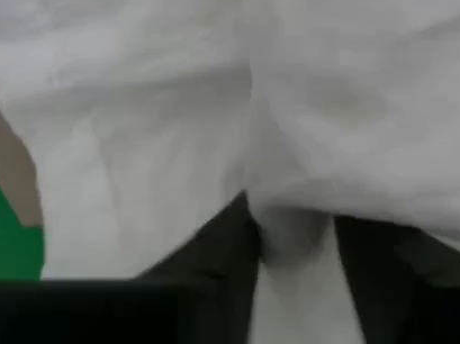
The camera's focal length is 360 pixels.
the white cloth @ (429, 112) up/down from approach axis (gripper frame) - up by 32 mm
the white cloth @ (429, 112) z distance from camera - 86 mm
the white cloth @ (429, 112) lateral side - right
